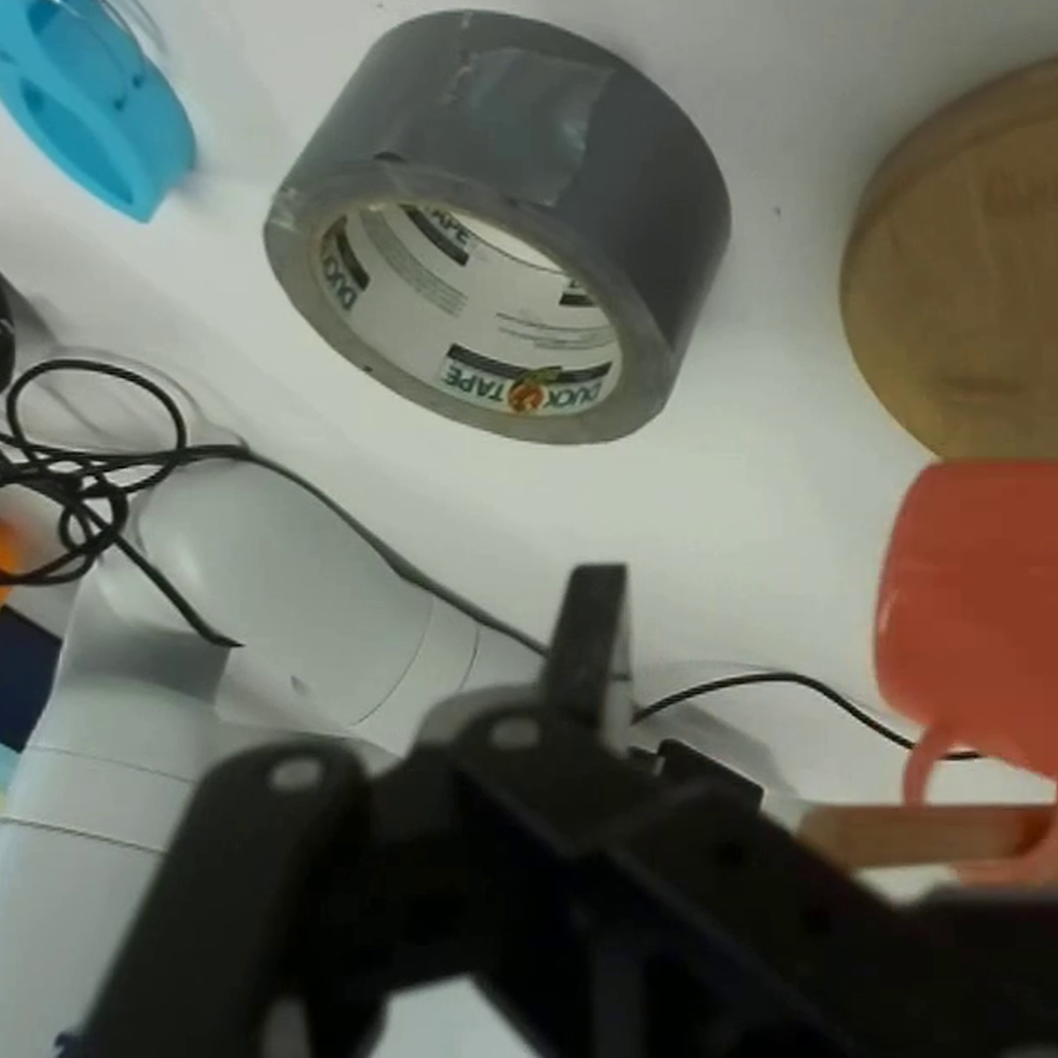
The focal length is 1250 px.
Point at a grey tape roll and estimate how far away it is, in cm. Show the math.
Position in the image: (498, 223)
Opposite edges: (318, 130), (694, 318)
Apparent size = √((694 - 318)² + (318 - 130)²) = 420 px
True size ≈ 9.1 cm
Distance from the camera = focal length × true size / apparent size = 1250 × 9.1 / 420 = 27.1 cm
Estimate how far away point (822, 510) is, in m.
0.412
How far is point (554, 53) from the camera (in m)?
0.271
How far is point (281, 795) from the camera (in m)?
0.104
